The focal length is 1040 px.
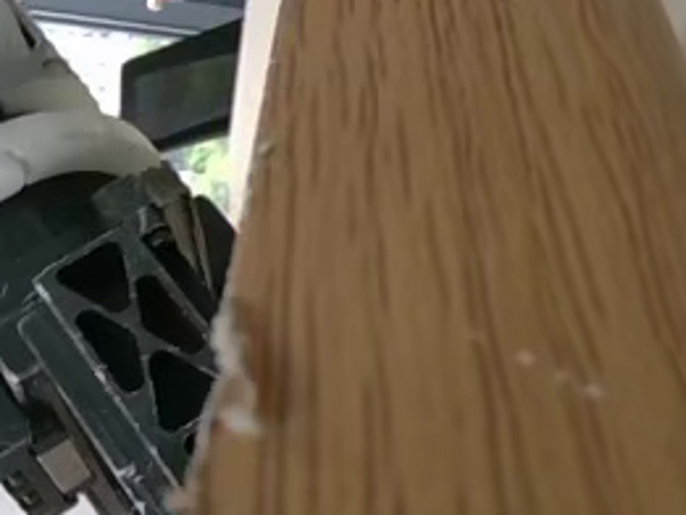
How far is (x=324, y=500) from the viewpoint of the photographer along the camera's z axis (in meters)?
0.056

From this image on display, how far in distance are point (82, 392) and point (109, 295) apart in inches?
0.68

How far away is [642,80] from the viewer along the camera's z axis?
0.258ft

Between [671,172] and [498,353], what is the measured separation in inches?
0.79

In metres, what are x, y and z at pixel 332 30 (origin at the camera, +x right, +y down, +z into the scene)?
(-0.001, -0.018, 0.084)

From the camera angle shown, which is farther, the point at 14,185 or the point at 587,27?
the point at 14,185

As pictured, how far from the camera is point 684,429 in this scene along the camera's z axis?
57 millimetres

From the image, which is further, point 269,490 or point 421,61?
point 421,61

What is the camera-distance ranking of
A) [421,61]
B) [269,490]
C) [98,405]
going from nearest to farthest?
[269,490], [421,61], [98,405]

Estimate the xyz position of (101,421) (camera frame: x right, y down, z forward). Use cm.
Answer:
(-3.6, 2.4, 15.3)

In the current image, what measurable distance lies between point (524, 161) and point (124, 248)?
106 millimetres

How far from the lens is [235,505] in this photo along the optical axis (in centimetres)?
5.7

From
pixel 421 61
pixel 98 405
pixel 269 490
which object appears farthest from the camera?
pixel 98 405

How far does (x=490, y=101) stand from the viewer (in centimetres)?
7.7

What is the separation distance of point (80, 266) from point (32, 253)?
0.023 metres

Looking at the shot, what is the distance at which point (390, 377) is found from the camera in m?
0.060

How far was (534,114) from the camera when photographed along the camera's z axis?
0.075 metres

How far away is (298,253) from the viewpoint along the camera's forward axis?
0.067 meters

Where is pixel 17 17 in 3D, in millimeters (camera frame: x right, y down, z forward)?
(-70, -52, 235)

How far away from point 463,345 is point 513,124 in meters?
0.020

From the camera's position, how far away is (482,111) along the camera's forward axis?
0.076m

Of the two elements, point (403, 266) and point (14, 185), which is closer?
point (403, 266)

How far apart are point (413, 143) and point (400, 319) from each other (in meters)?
0.016
